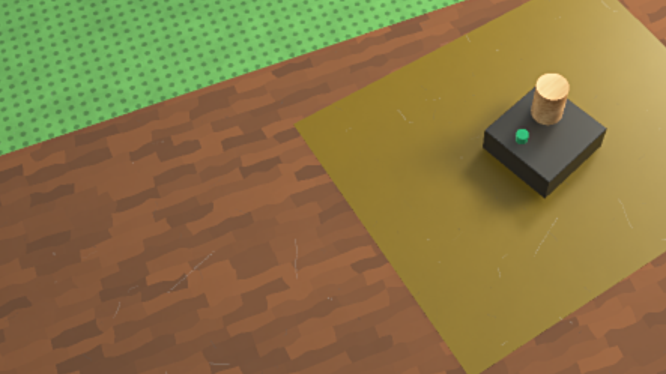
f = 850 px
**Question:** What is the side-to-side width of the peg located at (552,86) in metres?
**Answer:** 0.024

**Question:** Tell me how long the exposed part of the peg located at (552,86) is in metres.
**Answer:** 0.033

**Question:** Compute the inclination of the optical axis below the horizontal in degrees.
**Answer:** 60

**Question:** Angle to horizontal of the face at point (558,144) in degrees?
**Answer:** 0

